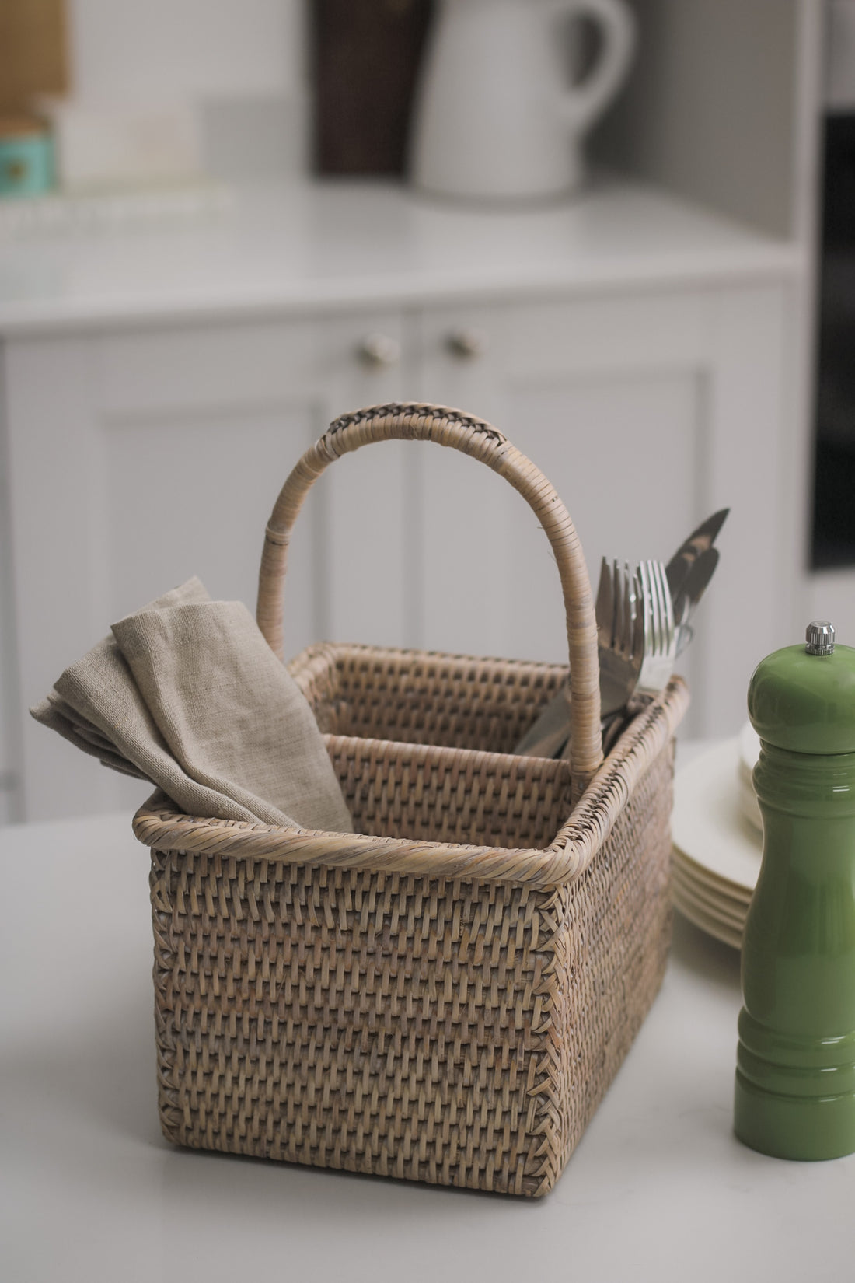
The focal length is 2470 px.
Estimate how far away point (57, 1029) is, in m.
1.033
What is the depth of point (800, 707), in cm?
88.9
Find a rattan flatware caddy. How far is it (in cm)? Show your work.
Pixel: (417, 906)
Opposite edges: (347, 1169), (532, 470)
Span in pixels = √((532 − 347)² + (1169 − 470)²) = 723 px
True span ≈ 27.3 cm
Depth = focal length × true span ÷ span in pixels = 2470 × 27.3 ÷ 723 = 93.3 cm
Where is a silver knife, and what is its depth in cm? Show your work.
Pixel: (683, 606)
Opposite edges: (529, 755), (727, 508)
Span in pixels = √((727 − 529)² + (755 − 508)²) = 317 px
True span ≈ 13.3 cm
Depth = focal length × true span ÷ span in pixels = 2470 × 13.3 ÷ 317 = 103.6 cm
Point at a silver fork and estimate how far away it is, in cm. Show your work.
Pixel: (612, 659)
Opposite edges: (550, 755), (637, 580)
Span in pixels = √((637 − 550)² + (755 − 580)²) = 195 px
True span ≈ 8.0 cm
Depth = focal length × true span ÷ span in pixels = 2470 × 8.0 ÷ 195 = 101.3 cm
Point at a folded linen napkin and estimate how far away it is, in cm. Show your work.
Pixel: (200, 714)
Opposite edges: (90, 651), (351, 820)
Span in pixels = √((351 − 90)² + (820 − 651)²) = 311 px
True span ≈ 12.3 cm
Depth = focal length × true span ÷ span in pixels = 2470 × 12.3 ÷ 311 = 97.7 cm
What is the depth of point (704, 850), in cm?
109.7
